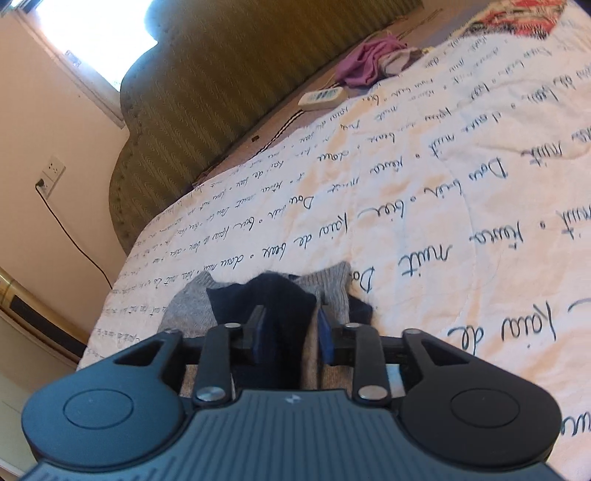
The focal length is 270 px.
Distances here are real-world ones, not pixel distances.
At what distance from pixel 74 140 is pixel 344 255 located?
3.763 ft

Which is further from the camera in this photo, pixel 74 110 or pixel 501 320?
pixel 74 110

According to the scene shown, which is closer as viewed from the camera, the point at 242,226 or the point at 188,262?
the point at 242,226

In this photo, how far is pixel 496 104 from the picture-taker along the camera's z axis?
0.20 meters

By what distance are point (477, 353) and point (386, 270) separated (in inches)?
3.86

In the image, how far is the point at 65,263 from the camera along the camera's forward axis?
86.1 cm

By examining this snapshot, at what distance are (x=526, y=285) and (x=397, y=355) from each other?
115 millimetres

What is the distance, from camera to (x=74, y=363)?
3.337ft

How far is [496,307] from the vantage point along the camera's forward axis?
128mm

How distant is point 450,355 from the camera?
70 mm

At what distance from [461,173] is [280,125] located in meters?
0.73

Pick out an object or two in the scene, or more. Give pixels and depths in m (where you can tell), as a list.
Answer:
- wall socket (51,173)
- purple cloth (365,62): 0.592 m
- white power strip (321,98): 0.666 m
- green padded headboard (221,92): 0.928 m

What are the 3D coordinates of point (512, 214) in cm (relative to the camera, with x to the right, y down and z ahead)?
(15.5, -2.4, 14.9)

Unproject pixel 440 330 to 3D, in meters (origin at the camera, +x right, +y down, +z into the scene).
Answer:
(0.090, 0.050, 0.145)

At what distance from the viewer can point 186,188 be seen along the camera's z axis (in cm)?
101.4

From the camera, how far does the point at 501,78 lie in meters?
0.20

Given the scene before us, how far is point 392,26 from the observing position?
1.00 meters

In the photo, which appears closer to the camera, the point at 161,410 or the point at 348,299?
the point at 161,410
